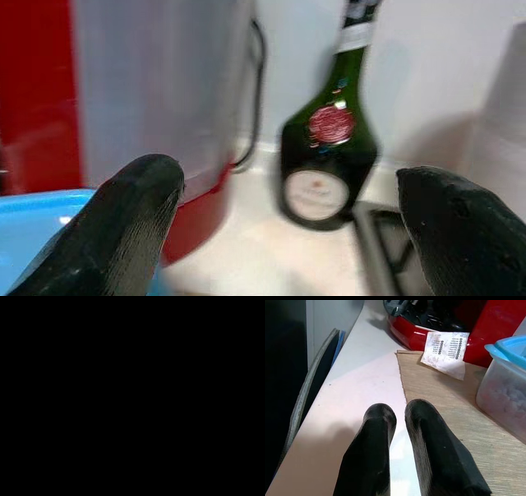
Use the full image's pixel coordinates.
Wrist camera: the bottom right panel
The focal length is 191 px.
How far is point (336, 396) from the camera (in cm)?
21.2
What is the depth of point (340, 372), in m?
0.249
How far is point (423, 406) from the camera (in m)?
0.088
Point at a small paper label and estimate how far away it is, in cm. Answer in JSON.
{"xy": [445, 352], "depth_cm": 33.5}
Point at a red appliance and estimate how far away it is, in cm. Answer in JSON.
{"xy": [452, 327], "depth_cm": 36.0}
